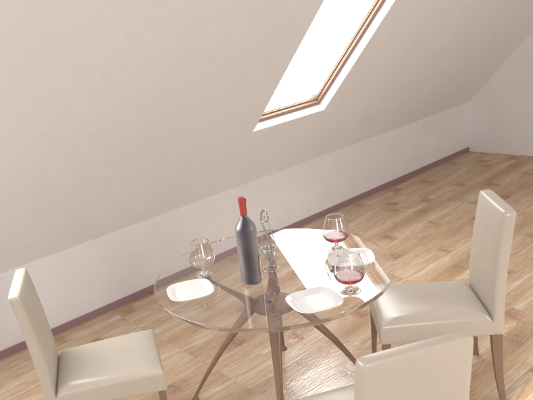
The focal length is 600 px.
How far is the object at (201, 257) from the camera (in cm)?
310.8
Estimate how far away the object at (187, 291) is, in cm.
294.0
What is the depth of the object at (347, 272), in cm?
267.3
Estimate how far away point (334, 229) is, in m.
3.080
